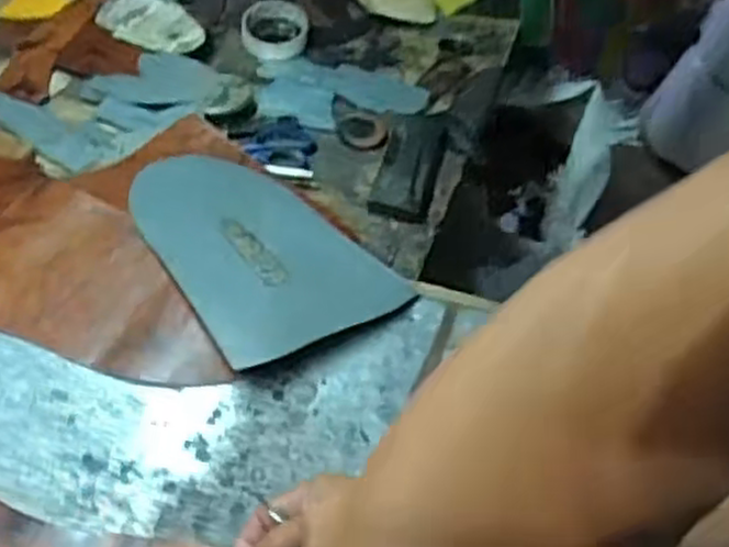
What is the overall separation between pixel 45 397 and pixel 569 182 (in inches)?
30.72

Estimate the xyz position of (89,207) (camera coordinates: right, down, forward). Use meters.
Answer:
(-0.260, -0.063, 0.747)

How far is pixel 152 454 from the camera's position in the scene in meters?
0.584

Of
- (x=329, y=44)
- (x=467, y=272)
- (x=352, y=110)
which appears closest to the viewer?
(x=352, y=110)

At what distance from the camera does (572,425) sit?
19.0cm

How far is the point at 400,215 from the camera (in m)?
0.802

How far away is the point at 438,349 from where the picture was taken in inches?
25.54

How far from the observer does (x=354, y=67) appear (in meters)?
1.024

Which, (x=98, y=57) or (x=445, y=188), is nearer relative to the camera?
(x=445, y=188)

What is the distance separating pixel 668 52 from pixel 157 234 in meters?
2.314

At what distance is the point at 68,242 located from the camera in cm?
70.9

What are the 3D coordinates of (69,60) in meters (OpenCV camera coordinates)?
(-0.355, -0.257, 0.949)

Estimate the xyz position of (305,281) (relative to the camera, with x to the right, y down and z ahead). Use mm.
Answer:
(-50, 7, 683)

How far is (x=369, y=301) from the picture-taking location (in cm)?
67.2

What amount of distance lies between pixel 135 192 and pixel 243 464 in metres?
0.307

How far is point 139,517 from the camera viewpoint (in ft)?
1.805

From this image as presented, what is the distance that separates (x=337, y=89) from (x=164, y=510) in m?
0.582

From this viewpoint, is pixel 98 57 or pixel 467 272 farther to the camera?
pixel 467 272

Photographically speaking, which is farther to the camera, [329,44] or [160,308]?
[329,44]

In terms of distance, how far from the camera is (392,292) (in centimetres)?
68.0

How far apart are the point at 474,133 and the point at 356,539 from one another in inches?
29.37

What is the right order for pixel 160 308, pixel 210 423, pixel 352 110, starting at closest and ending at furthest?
pixel 210 423 → pixel 160 308 → pixel 352 110

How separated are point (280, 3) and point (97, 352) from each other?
0.577m
